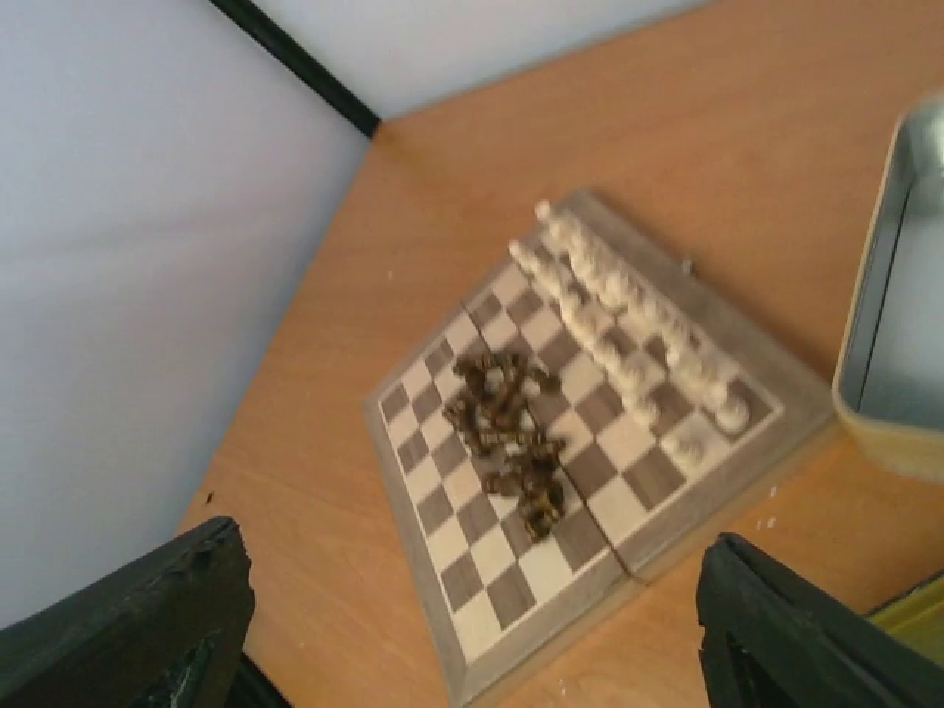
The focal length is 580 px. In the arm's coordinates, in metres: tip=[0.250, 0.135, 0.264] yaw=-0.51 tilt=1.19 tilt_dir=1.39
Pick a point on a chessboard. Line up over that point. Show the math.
Chessboard: at (683, 409)
Where the gripper would land: (842, 667)
Error right in the image ≈ -0.038 m
Error up in the image ≈ 0.135 m
Image right, in the arm's axes = (cos(yaw), sin(yaw)) = (cos(-0.51), sin(-0.51)) = (0.873, -0.488)
Image up, in the arm's axes = (-sin(yaw), cos(yaw)) = (0.488, 0.873)
Move = error right × image right + error up × image up = -0.038 × (0.873, -0.488) + 0.135 × (0.488, 0.873) = (0.033, 0.136) m
Target = tip + move = (0.250, 0.135) + (0.033, 0.136) = (0.283, 0.271) m
Length of the move = √(0.033² + 0.136²) = 0.140 m
Lined up already (within 0.02 m)? 0.140 ≥ 0.02, so no
